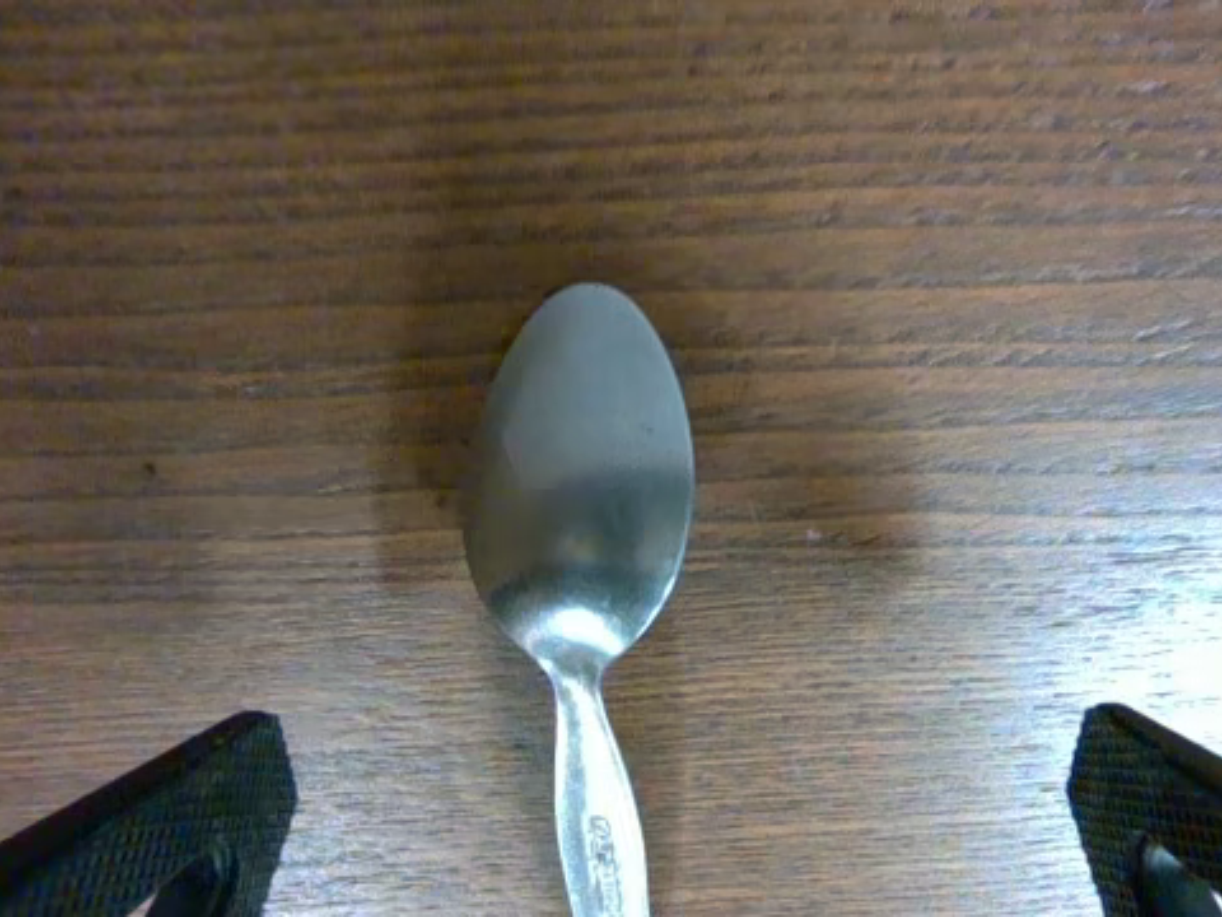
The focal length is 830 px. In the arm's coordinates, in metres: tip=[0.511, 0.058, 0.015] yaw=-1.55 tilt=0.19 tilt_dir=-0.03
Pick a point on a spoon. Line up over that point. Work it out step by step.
Spoon: at (586, 469)
Where the gripper would land: (680, 655)
Error right in the image: about -0.011 m
Error up in the image: about 0.030 m
Image right, in the arm's axes = (cos(yaw), sin(yaw)) = (cos(-1.55), sin(-1.55)) = (0.021, -1.000)
Image up, in the arm's axes = (-sin(yaw), cos(yaw)) = (1.000, 0.021)
Move = error right * image right + error up * image up = -0.011 * (0.021, -1.000) + 0.030 * (1.000, 0.021) = (0.030, 0.012) m
New position = tip + move = (0.511, 0.058) + (0.030, 0.012) = (0.541, 0.070) m
Length of the move = sqrt(0.030^2 + 0.012^2) = 0.032 m
Lined up to begin with (within 0.02 m)? 0.032 >= 0.02, so no
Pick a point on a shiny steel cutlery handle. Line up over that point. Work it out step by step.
Shiny steel cutlery handle: at (596, 816)
Where the gripper would land: (680, 655)
Error right in the image: about -0.010 m
Error up in the image: about -0.019 m
Image right, in the arm's axes = (cos(yaw), sin(yaw)) = (cos(-1.55), sin(-1.55)) = (0.021, -1.000)
Image up, in the arm's axes = (-sin(yaw), cos(yaw)) = (1.000, 0.021)
Move = error right * image right + error up * image up = -0.010 * (0.021, -1.000) + (-0.019) * (1.000, 0.021) = (-0.019, 0.010) m
New position = tip + move = (0.511, 0.058) + (-0.019, 0.010) = (0.492, 0.068) m
Length of the move = sqrt((-0.019)^2 + 0.010^2) = 0.021 m
Lined up to begin with (within 0.02 m)? 0.021 >= 0.02, so no
